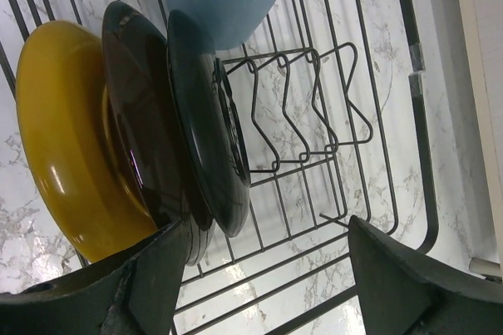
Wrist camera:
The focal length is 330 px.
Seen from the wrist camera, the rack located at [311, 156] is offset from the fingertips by 4.5 centimeters to the right.
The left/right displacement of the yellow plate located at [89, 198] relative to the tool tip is 7.7 centimeters to the left.
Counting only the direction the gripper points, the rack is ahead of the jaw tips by 16.3 centimeters.
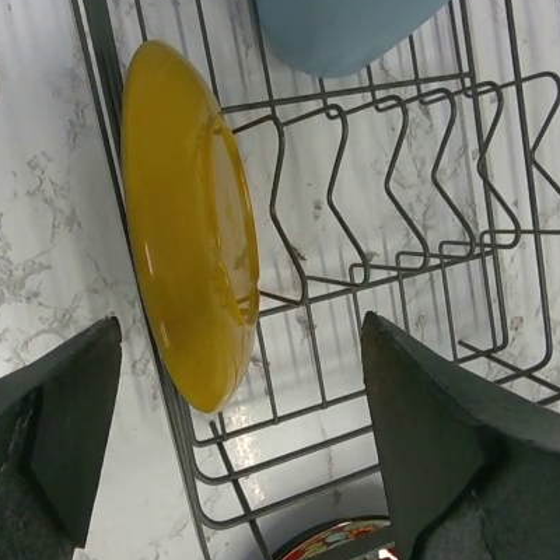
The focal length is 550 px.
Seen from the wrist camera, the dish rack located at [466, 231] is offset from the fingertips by 14.7 centimeters to the right.
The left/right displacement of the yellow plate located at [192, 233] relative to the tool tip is 1.5 centimeters to the left.
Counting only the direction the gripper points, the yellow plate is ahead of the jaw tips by 3.4 centimeters.
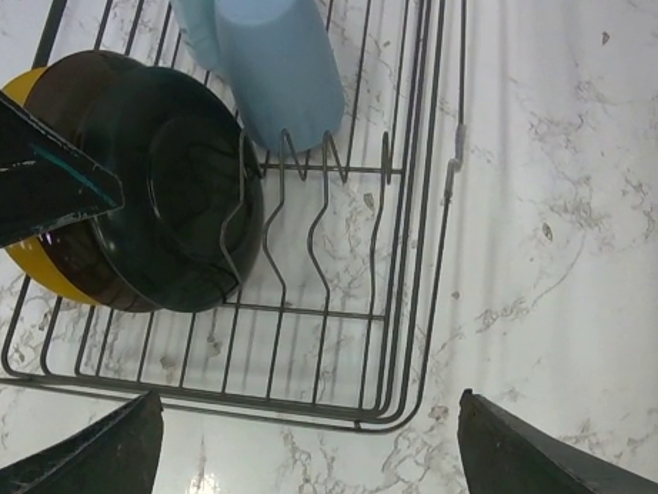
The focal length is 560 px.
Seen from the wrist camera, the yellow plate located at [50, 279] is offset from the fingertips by 15.1 centimeters to the left.
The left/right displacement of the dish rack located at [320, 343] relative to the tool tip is 0.6 centimeters to the right.
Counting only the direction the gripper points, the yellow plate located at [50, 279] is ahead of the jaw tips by 15.2 centimeters.
